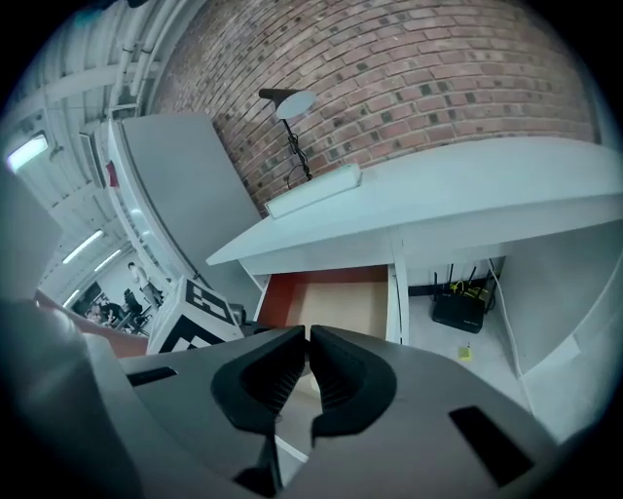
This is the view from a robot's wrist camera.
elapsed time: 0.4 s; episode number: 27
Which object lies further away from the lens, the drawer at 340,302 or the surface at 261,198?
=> The surface at 261,198
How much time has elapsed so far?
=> 0.4 s
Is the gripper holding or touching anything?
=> Nothing clearly visible
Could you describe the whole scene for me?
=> A gripper with black fingers faces a white desk with an open drawer, and a black device with antennas sits underneath the desk. Behind it is a brick wall, with a tall grey cabinet and a cube with a black-and-white pattern off to the left. Farther back on the left, people can be seen in a room with bright ceiling lights.
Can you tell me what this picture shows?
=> A fisheye view from a gripper in front of a white desk with an open drawer, set against a brick wall.
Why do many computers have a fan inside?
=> A fan moves air through the computer to keep its parts from overheating.
